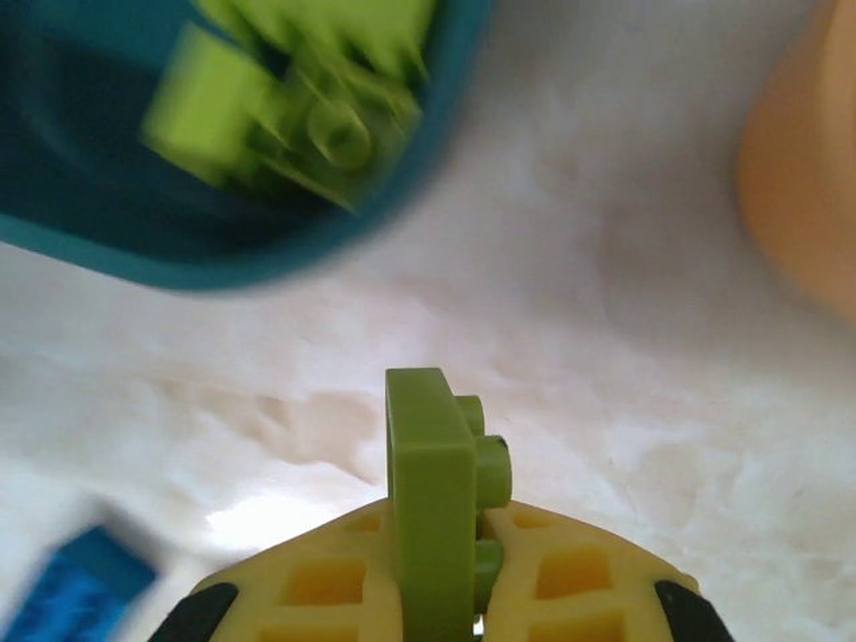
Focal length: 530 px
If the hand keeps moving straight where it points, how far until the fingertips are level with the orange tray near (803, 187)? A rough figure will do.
3 centimeters

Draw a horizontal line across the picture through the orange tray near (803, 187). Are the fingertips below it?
Yes

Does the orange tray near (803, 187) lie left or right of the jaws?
Right

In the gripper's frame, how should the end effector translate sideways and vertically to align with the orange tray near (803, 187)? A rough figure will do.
7 centimeters right, 5 centimeters up

